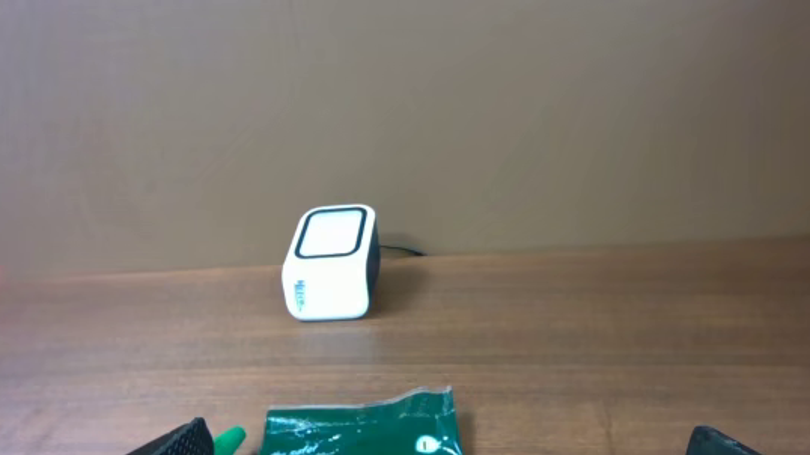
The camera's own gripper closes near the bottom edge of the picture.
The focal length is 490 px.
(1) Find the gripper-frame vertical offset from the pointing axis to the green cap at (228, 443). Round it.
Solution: down: 17 centimeters
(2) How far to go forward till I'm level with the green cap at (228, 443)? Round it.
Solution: 18 centimeters
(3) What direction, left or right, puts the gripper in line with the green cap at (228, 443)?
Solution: left
